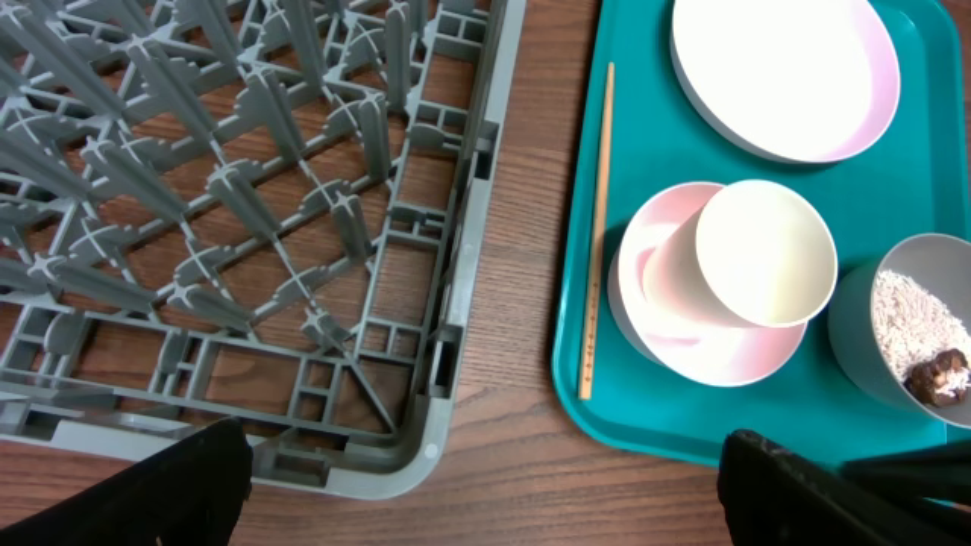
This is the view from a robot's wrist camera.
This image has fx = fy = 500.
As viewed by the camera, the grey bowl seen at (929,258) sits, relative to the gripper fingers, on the right.
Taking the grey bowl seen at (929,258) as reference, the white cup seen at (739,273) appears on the left side in the photo.
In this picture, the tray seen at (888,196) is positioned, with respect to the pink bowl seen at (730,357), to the right.
